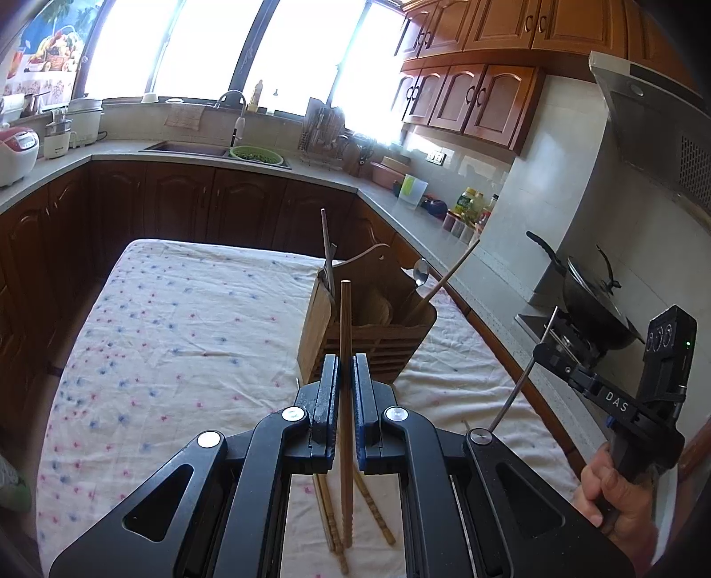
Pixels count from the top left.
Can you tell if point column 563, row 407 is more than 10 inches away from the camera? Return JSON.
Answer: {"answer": true}
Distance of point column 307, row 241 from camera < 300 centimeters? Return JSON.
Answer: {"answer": true}
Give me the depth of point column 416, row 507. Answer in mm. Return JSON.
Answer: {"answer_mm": 43}
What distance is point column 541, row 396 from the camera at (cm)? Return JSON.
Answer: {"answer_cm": 42.9}
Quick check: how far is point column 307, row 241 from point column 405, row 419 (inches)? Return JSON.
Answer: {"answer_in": 55.1}
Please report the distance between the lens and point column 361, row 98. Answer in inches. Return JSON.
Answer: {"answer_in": 64.8}
